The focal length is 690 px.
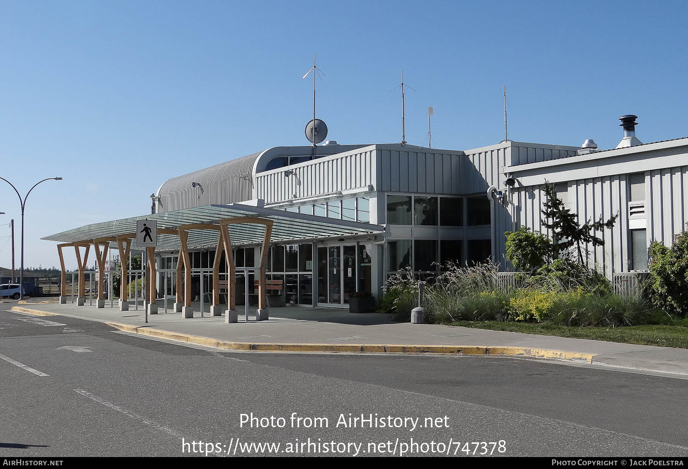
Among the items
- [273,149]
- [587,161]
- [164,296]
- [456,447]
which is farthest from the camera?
[273,149]

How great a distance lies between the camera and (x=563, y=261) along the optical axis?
19594mm

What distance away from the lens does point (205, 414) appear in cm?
745

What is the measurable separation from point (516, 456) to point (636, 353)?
7.37m

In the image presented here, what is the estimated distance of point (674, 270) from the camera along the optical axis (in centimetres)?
1733

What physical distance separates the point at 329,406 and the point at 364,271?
17195mm

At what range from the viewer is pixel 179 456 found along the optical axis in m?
5.77

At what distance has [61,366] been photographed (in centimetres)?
1166

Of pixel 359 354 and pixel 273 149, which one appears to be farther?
pixel 273 149

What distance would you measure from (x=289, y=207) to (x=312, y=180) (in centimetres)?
217

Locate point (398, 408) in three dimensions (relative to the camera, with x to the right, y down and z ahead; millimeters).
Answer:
(612, 1955, 7793)

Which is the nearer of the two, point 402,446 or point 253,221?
point 402,446

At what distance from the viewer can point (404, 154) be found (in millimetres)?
25375

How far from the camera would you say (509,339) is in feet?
48.1

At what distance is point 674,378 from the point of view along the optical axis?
10086 mm

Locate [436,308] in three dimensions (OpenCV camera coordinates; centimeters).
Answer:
(256, 204, 1905)

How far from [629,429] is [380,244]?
17800mm

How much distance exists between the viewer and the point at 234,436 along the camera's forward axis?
6477 mm

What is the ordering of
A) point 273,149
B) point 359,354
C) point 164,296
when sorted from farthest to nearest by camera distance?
point 273,149 → point 164,296 → point 359,354

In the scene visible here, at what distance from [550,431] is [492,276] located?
14277 mm

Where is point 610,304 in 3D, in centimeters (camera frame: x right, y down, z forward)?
(643, 168, 1669)

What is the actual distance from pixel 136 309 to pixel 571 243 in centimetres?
1727

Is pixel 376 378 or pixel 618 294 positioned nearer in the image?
pixel 376 378
